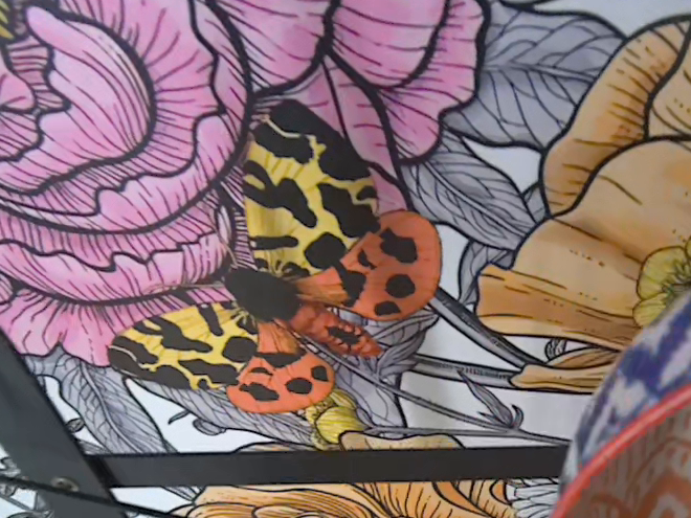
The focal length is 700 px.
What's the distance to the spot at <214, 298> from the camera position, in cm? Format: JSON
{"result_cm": 29.6}

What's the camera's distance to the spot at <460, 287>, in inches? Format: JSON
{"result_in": 10.8}

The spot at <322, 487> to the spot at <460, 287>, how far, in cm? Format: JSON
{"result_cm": 15.7}

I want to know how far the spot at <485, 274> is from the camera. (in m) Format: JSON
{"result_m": 0.270}

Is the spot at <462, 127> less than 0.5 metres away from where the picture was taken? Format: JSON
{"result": true}

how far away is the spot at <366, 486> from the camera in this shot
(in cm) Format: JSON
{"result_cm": 37.4}

